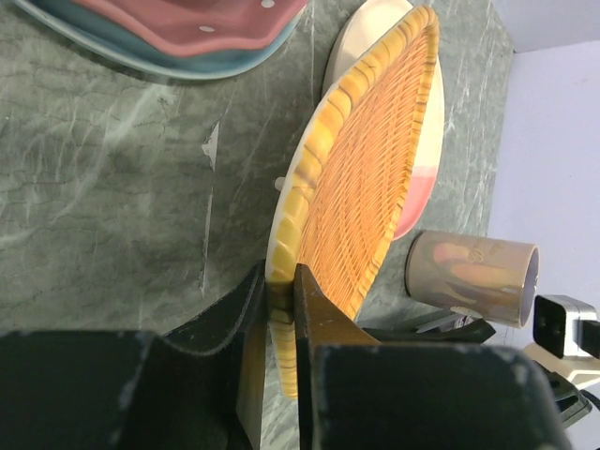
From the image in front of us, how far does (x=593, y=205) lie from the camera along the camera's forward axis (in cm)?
59.1

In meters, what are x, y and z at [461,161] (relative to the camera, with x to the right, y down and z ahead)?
(0.226, -0.091, 0.506)

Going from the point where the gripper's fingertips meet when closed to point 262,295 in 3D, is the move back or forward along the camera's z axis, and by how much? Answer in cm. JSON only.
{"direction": "back", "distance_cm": 3.4}

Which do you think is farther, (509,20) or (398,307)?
(509,20)

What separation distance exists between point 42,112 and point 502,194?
718 mm

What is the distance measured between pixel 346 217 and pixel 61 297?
5.96 inches

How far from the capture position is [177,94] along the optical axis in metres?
0.18

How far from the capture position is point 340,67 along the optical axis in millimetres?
260

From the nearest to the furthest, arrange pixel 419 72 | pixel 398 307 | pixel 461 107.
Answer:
pixel 419 72 < pixel 398 307 < pixel 461 107

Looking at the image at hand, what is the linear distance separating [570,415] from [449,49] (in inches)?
15.08

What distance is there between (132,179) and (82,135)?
0.091ft

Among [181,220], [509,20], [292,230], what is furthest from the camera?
[509,20]

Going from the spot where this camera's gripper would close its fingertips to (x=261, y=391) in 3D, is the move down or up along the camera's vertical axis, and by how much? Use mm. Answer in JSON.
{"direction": "down", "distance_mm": 35}

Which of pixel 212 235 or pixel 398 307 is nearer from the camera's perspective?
pixel 212 235

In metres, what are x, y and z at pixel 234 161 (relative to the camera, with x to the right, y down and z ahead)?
(-0.037, -0.038, 0.215)

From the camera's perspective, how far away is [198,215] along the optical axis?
0.20m

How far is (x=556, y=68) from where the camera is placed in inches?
24.64

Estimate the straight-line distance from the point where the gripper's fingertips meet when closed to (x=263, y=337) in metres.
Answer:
0.04

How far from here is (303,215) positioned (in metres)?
0.12

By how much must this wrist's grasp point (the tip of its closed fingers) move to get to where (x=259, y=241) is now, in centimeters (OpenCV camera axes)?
(-2.0, -0.9, 8.8)

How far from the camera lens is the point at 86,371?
0.03 metres

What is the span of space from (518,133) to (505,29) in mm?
180

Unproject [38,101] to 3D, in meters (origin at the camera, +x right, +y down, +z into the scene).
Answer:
(-0.100, -0.049, 0.140)

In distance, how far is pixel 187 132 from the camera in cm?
18.9

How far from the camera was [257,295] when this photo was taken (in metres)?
0.11

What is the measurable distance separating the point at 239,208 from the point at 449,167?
0.35m
